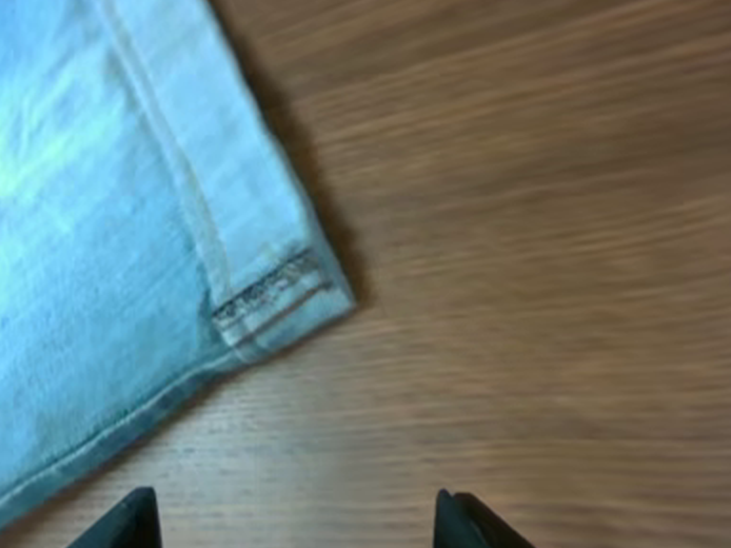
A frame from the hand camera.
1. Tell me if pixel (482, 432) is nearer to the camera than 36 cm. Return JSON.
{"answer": true}
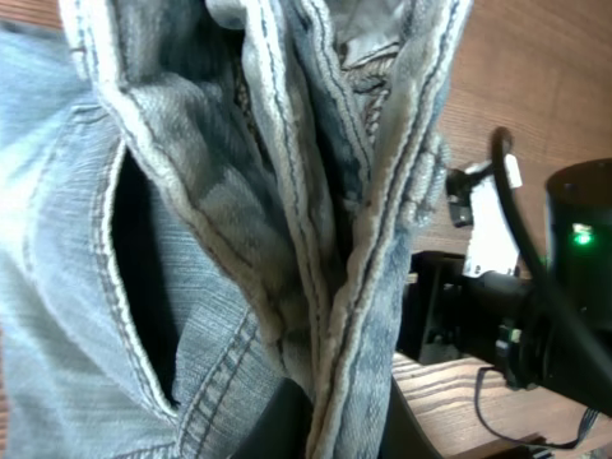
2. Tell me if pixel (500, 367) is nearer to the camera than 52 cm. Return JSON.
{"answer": true}
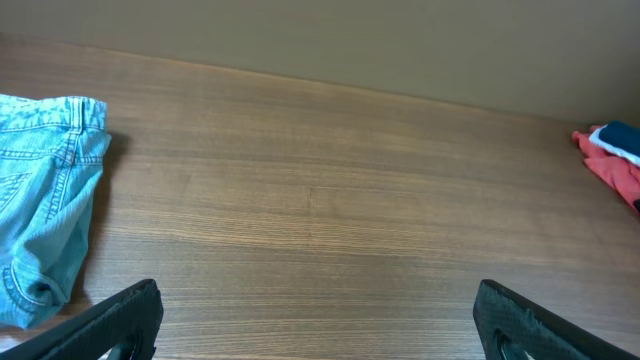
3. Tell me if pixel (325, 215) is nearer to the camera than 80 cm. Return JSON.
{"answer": true}
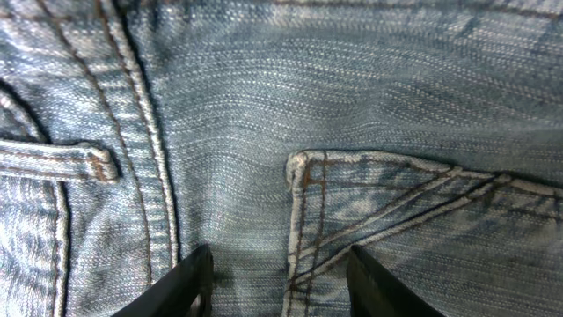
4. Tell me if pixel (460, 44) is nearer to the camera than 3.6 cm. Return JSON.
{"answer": false}
